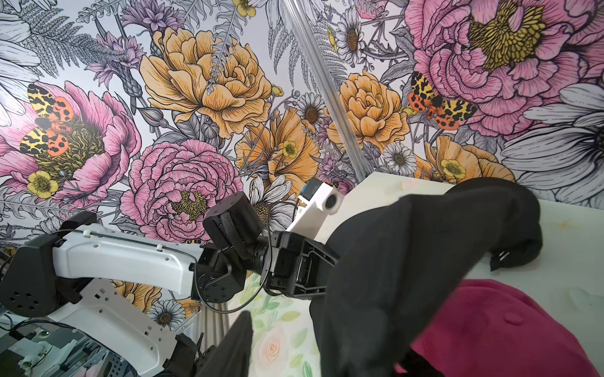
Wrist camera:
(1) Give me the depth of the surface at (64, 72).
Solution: 19.6 in
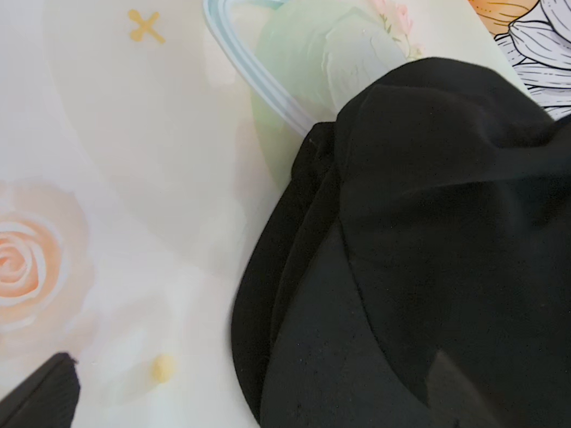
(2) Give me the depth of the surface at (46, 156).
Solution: 6.4 in
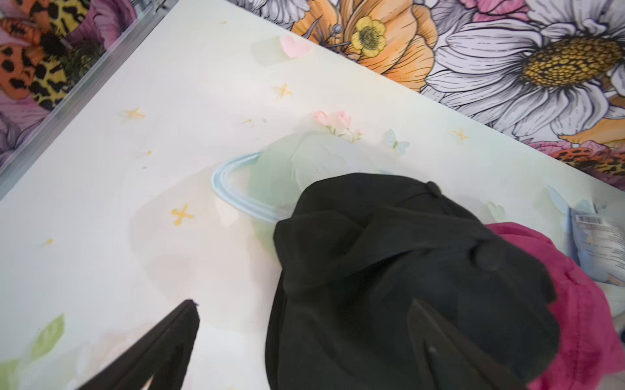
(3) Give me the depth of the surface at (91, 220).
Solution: 8.8 in
